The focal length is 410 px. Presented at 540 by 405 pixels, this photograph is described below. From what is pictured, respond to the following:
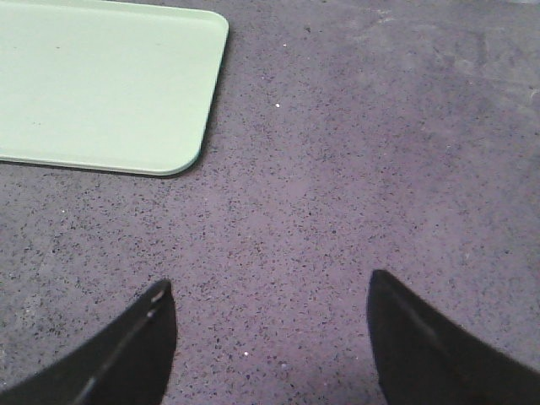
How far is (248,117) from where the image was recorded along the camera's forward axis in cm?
43.7

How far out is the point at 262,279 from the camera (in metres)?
0.331

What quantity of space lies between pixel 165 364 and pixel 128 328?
19 millimetres

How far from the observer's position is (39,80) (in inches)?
17.91

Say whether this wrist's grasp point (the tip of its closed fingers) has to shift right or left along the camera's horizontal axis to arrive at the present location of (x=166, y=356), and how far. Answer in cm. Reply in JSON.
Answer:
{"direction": "left", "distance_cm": 2.7}

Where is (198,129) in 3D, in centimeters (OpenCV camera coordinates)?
(-6.9, -6.3, 41.6)

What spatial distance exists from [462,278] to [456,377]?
12.02 inches

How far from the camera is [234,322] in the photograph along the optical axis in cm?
31.1

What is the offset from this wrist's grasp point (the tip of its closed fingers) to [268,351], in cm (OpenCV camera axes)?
(-0.2, 8.2, 18.3)

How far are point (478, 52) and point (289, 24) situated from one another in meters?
0.239

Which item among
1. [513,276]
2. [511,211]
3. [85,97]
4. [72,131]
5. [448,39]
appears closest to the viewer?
[513,276]

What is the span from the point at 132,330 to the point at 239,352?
23.0 centimetres

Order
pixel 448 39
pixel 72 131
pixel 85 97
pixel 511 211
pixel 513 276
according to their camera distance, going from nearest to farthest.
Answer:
1. pixel 513 276
2. pixel 511 211
3. pixel 72 131
4. pixel 85 97
5. pixel 448 39

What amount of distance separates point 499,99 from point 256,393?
1.336 ft

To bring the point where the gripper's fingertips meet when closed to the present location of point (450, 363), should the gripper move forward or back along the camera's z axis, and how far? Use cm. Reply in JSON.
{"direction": "back", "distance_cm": 4.6}

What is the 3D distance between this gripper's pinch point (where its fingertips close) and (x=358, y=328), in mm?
218

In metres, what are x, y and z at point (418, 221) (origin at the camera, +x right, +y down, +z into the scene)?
(0.134, 0.026, 0.371)

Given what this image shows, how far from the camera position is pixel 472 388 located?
0.205ft

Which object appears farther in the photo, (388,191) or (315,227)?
(388,191)

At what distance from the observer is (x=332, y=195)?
384 mm

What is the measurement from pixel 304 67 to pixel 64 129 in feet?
0.886

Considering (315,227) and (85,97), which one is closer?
(315,227)

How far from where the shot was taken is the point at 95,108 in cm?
43.3

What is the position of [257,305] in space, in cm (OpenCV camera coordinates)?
(-0.7, 8.7, 31.9)

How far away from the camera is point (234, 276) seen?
0.332m

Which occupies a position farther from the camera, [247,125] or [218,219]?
[247,125]

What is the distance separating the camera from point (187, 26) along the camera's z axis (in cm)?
52.4
